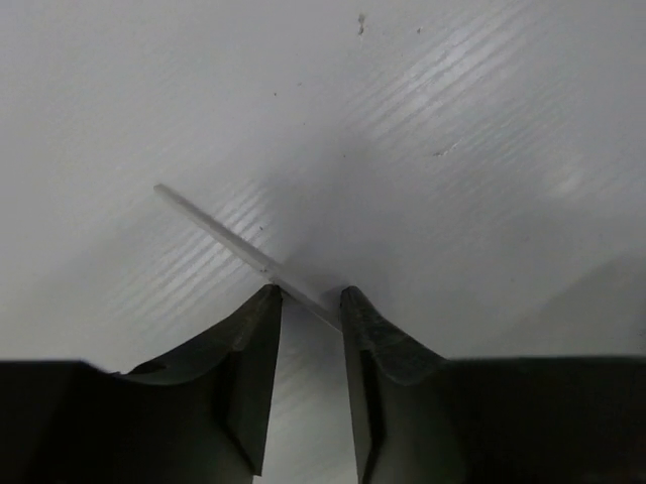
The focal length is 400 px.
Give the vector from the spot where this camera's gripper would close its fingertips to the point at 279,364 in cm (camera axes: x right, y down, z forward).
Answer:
(-1.2, 2.9, 0.2)

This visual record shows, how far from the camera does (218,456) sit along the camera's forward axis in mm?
68

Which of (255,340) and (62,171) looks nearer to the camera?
(255,340)

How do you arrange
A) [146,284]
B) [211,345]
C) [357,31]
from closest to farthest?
[211,345] → [357,31] → [146,284]

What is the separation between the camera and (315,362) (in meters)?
0.151

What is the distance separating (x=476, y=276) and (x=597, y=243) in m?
0.044

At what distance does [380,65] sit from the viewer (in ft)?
0.420

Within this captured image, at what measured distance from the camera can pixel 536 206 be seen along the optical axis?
0.451 ft

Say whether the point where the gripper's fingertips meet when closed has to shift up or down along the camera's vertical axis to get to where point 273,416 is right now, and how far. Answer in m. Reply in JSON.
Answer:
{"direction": "down", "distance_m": 0.052}

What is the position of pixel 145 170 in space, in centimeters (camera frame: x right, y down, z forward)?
(-6.3, -2.7, 13.7)

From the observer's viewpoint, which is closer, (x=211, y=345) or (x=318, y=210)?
(x=211, y=345)

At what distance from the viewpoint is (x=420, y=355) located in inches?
3.21

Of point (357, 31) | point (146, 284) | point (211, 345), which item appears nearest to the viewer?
point (211, 345)

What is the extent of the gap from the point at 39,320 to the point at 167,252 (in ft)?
0.193

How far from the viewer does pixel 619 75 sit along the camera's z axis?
0.418 feet

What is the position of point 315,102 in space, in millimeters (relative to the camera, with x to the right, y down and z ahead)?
(-3, -48, 131)

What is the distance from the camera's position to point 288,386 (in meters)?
0.154

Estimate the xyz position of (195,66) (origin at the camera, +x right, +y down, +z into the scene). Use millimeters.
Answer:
(-43, -60, 129)

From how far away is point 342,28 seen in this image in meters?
0.126

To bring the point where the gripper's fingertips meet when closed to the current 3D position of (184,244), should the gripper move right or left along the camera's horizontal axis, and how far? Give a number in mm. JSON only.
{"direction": "left", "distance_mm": 45}

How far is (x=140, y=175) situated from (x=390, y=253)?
0.302ft

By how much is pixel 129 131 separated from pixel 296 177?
0.059 meters

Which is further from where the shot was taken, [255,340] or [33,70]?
[33,70]

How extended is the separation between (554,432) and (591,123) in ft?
0.444

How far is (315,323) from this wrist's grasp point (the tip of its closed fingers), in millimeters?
12

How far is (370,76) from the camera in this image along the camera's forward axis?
12.9 centimetres

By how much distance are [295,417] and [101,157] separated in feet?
0.398
